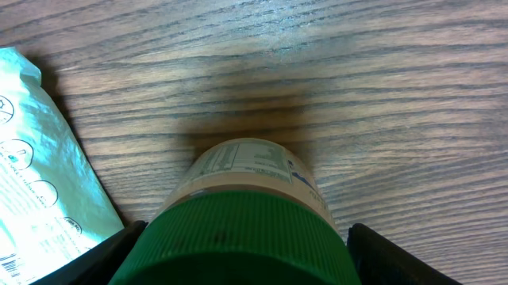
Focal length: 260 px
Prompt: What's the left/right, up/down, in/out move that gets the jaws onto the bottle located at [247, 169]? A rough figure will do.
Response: Left by 0cm, up by 3cm, forward by 0cm

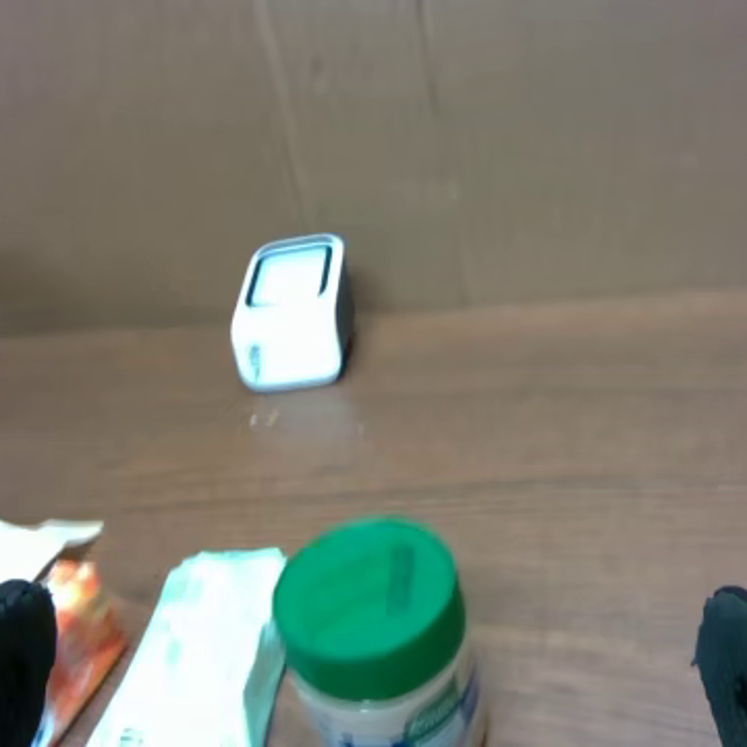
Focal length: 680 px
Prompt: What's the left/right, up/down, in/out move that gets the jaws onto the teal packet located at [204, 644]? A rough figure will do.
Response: Left by 8cm, down by 16cm, forward by 15cm

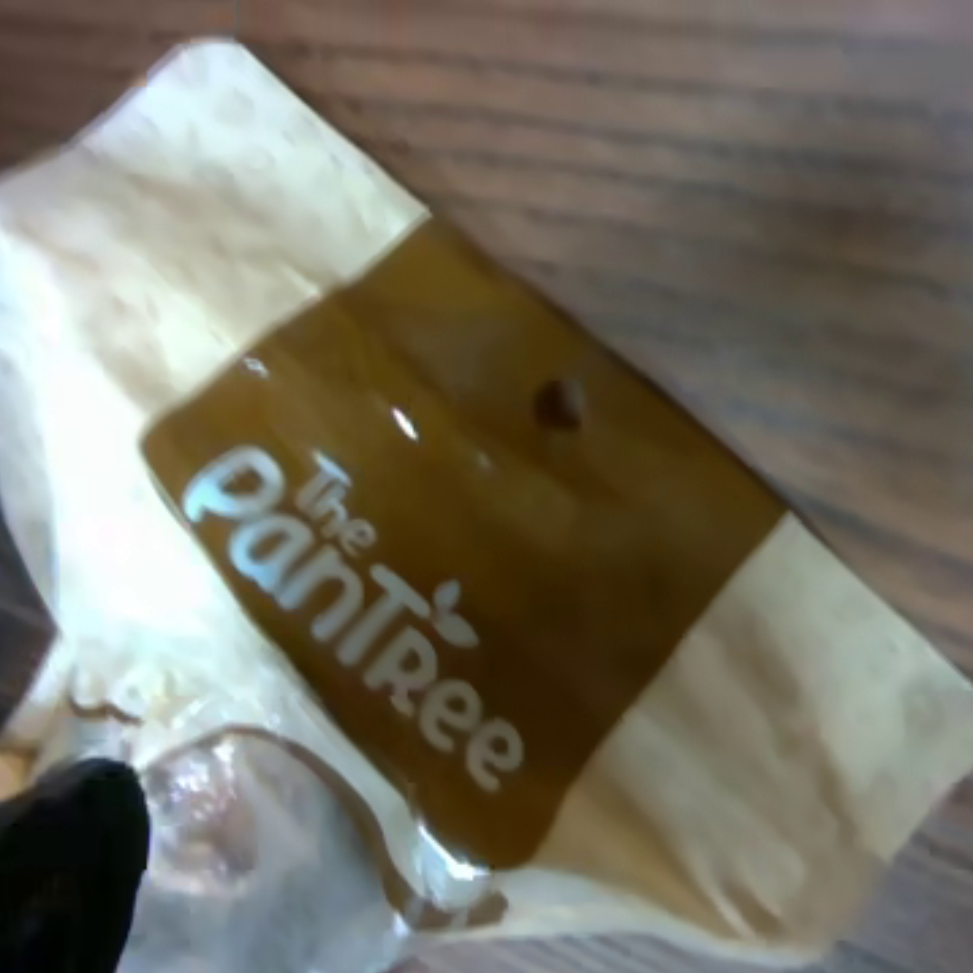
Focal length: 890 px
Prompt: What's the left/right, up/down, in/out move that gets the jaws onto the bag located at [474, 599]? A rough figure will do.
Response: Left by 1cm, up by 1cm, forward by 3cm

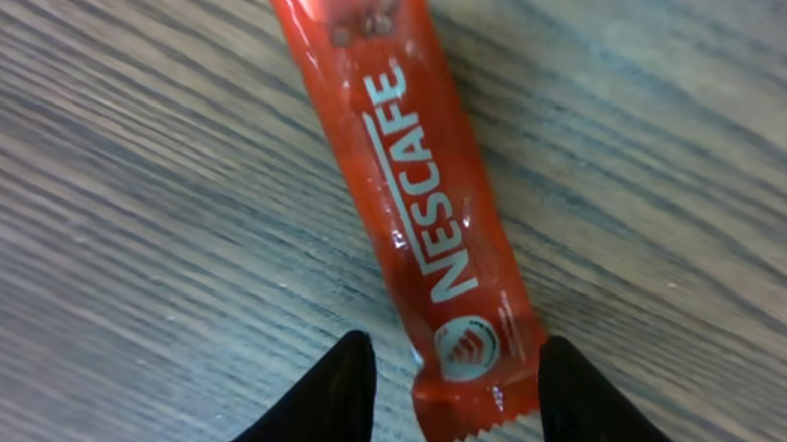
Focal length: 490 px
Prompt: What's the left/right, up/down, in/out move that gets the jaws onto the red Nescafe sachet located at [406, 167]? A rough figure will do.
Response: Left by 1cm, up by 3cm, forward by 1cm

